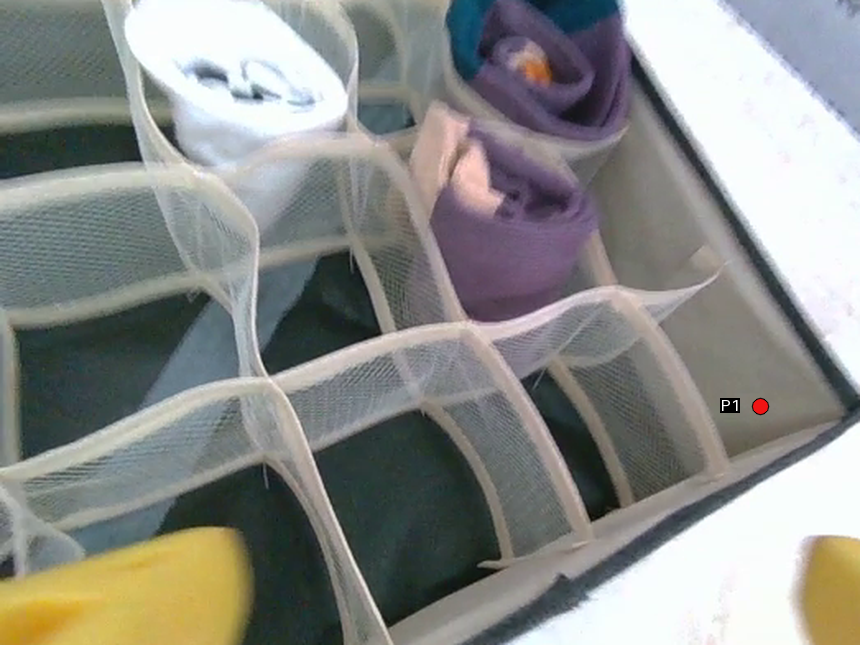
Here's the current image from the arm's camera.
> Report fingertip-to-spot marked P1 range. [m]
Around 0.19 metres
